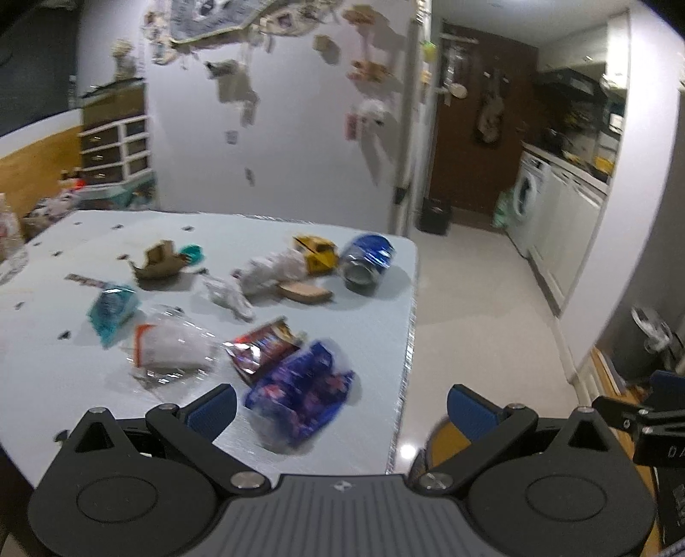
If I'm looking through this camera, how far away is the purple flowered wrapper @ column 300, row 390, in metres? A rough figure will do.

Maybe 0.31m.

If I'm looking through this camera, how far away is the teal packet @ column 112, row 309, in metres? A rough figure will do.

Maybe 0.39m.

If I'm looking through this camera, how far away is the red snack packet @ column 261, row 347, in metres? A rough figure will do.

Maybe 0.36m.

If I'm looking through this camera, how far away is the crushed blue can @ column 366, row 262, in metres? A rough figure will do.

Maybe 0.48m.

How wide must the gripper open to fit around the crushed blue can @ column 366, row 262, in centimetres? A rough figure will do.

Maybe 8cm.

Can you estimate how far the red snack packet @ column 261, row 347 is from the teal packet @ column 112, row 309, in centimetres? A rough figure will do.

It comes to 25cm.

